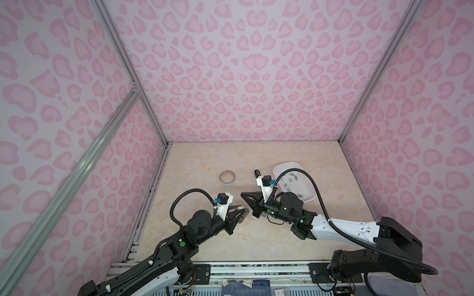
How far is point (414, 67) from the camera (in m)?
0.742
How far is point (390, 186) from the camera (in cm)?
88.1
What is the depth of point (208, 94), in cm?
101.1
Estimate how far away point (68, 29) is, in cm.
59.8
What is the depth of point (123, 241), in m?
0.868
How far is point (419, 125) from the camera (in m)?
0.731
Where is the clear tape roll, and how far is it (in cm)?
(227, 176), 105.5 cm
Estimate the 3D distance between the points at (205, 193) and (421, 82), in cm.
91.7
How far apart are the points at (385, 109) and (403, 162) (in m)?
0.269
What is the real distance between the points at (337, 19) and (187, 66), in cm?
68.3
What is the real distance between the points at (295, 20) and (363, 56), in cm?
37.3
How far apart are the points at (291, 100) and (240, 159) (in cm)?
45.5
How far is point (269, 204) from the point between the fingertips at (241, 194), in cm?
13.4
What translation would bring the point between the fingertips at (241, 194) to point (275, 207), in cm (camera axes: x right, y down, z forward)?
11.9, 3.2, -7.6
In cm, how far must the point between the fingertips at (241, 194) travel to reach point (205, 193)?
17.2
